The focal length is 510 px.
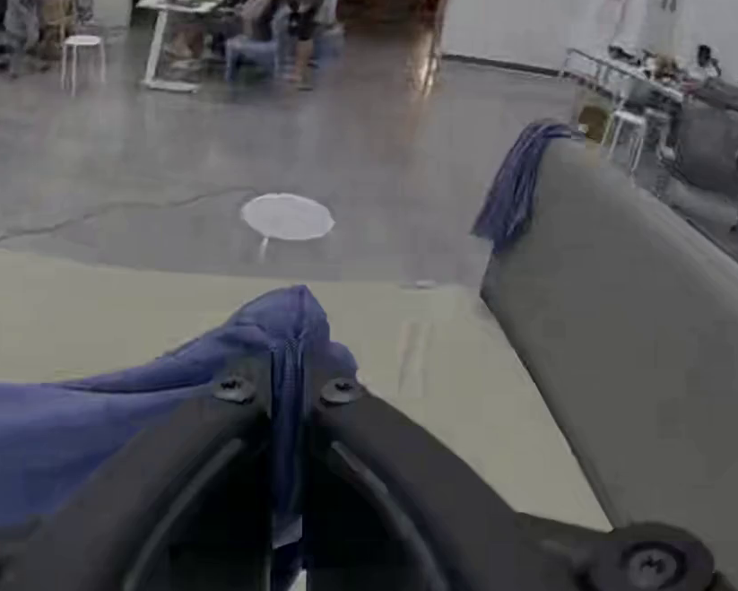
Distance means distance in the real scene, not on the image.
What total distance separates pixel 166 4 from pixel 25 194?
87.81 inches

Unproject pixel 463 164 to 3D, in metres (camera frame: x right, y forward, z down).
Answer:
(0.737, 3.793, -0.968)

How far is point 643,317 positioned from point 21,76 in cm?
484.7

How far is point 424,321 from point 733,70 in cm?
659.5

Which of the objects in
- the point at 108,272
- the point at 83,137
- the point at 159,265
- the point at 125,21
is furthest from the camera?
the point at 125,21

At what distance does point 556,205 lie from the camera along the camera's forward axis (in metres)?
1.098

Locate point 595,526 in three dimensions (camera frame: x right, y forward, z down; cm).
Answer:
(44.3, 90.5, 47.3)

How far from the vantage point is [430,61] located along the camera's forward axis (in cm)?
668.4

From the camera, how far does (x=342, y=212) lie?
111.84 inches

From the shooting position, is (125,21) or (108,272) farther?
(125,21)

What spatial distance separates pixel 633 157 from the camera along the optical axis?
439.7 centimetres

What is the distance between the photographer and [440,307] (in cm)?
140.4

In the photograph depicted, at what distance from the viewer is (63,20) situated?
3700 millimetres

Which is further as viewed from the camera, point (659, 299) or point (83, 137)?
point (83, 137)

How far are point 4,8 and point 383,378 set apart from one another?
4410mm

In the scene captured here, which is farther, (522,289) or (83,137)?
(83,137)

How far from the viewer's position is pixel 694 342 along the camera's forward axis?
749mm

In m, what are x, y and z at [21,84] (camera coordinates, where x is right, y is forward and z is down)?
(-2.965, 3.373, -1.645)

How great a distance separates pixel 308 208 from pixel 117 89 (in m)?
3.068

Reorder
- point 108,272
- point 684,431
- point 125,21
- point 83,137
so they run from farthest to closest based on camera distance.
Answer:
point 125,21, point 83,137, point 108,272, point 684,431

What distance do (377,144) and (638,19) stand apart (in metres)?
5.100

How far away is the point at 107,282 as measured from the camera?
3.889 feet

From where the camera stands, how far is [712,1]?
5148mm
